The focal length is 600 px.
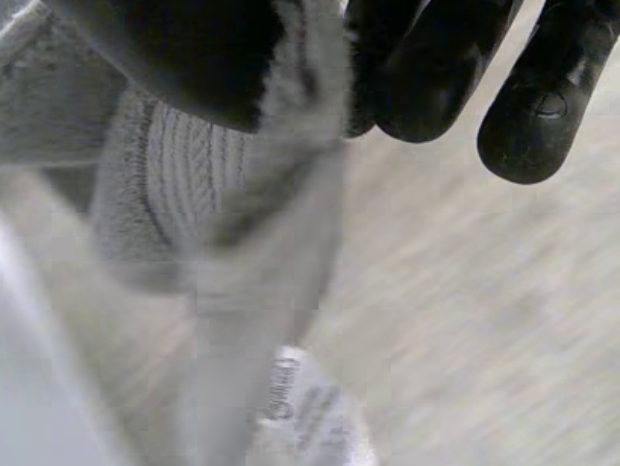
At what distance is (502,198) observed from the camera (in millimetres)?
537

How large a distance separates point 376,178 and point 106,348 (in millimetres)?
344

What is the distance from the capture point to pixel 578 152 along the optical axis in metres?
0.518

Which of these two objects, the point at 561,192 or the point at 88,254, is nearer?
the point at 561,192

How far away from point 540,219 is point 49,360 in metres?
0.503

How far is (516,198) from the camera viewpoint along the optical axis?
0.532 m

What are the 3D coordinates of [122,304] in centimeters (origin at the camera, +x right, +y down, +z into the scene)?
(-20.4, 7.6, 66.7)

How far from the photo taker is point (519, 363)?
51.1cm

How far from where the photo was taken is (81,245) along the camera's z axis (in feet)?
2.296

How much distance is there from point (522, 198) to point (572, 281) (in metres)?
0.084

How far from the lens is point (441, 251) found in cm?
55.0

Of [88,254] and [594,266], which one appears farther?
[88,254]

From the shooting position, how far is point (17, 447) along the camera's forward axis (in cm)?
52.8

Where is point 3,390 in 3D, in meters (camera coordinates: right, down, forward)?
(-0.274, 0.140, 0.558)

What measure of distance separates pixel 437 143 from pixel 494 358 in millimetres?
204

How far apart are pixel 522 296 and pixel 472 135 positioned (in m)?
0.155

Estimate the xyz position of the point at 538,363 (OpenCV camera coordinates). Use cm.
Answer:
(19.4, 11.0, 50.6)

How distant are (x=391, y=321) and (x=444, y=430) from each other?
103 millimetres

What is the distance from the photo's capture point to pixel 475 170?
550mm

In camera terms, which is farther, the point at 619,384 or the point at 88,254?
the point at 88,254

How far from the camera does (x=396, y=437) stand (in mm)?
540
